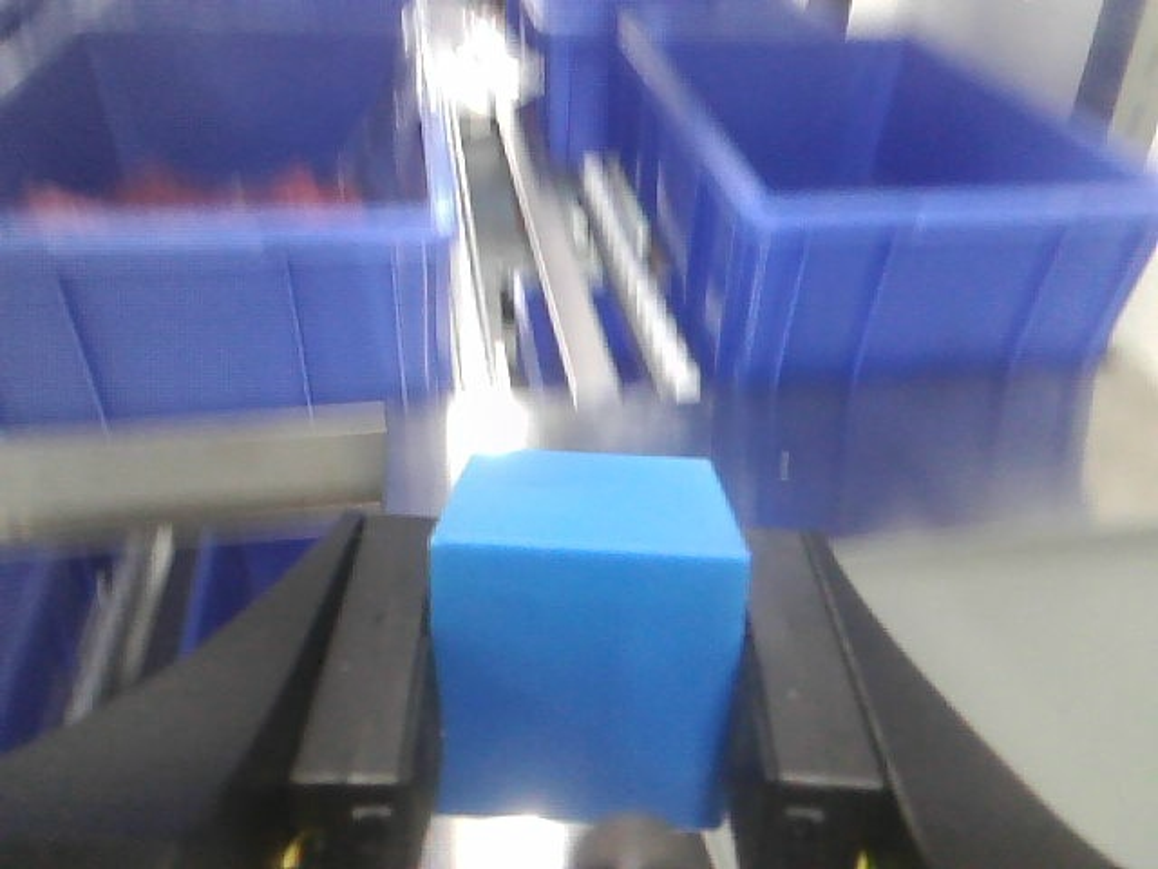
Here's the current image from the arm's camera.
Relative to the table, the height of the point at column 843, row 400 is 0.0 cm.
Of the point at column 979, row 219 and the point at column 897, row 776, the point at column 897, row 776 is higher.
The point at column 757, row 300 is 6.3 cm above the table.
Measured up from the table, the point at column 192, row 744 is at 25.4 cm.
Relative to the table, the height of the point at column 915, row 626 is 0.0 cm.
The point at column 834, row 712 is 24.6 cm above the table.
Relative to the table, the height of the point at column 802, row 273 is 8.6 cm.
